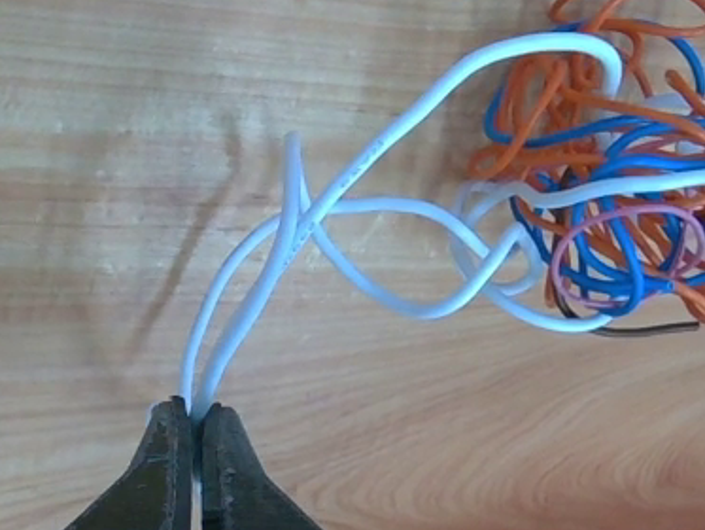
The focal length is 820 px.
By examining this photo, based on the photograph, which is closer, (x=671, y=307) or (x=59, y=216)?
(x=59, y=216)

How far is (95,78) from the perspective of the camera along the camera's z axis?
0.497 ft

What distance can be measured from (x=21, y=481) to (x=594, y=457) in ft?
0.573

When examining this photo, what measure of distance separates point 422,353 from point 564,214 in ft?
0.171

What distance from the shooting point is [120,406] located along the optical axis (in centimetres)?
17.8

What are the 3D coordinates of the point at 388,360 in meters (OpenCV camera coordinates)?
(0.008, 0.024, 0.211)

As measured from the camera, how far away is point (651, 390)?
0.265 meters

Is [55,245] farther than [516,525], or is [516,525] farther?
[516,525]

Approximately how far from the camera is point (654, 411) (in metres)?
0.270

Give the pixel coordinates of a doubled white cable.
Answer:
(378, 144)

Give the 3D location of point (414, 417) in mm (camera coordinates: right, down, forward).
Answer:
(16, 41, 223)

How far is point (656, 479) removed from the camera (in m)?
0.285

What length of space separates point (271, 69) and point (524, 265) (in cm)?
8.9

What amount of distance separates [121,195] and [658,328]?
0.164 meters

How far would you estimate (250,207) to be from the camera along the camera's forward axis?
177 millimetres

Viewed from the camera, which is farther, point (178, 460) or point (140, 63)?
point (140, 63)

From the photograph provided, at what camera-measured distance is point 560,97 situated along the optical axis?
19.2cm

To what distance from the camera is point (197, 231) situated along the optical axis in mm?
173
